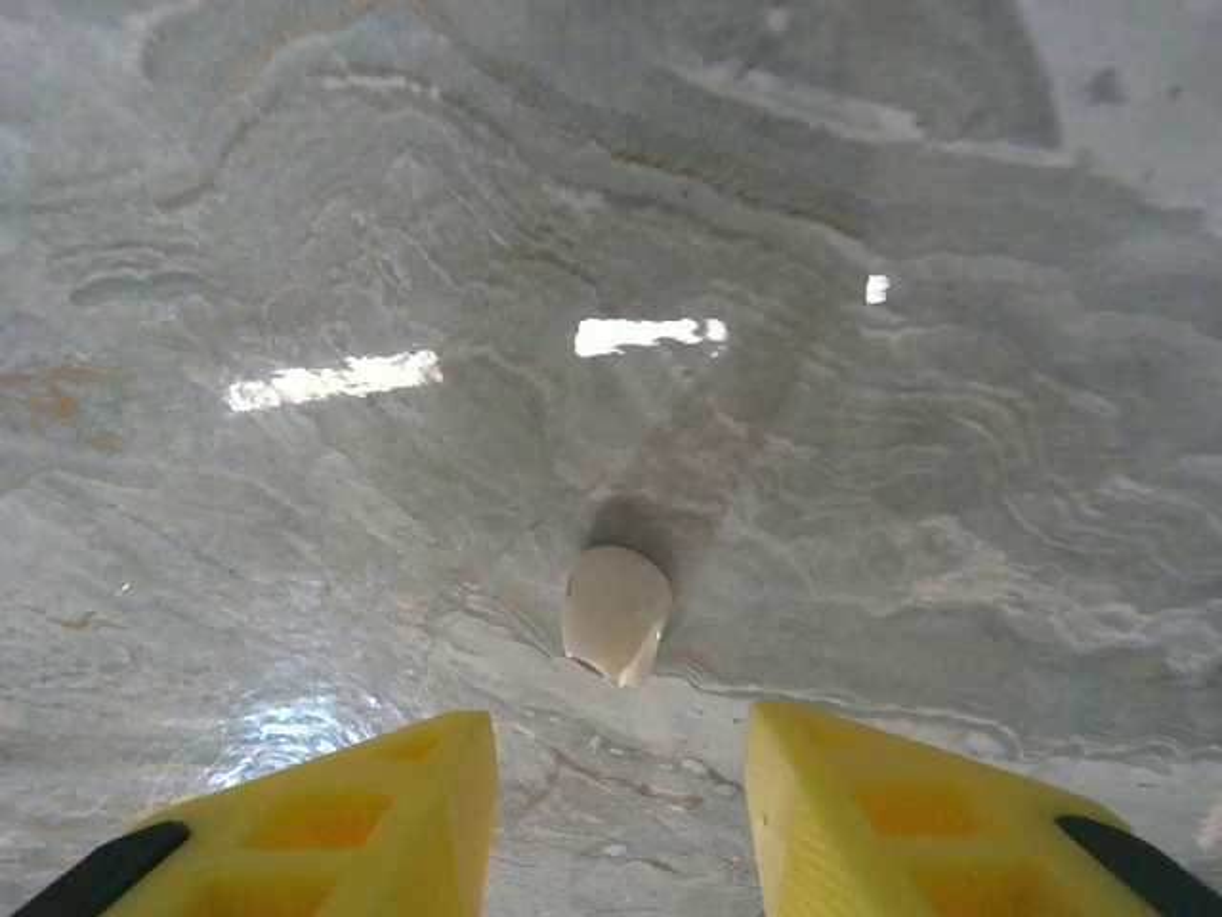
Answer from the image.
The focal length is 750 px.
Q: For a two-finger grasp, how wide is the loose earbud?
A: 15 mm.
Q: How far does the camera sit from the worktop?
A. 83 mm
B. 59 mm
A: A
Q: Next, the distance between the loose earbud at column 617, row 612 and the worktop at column 289, row 232.
A. 558 mm
B. 133 mm
C. 273 mm
D. 65 mm
A: D
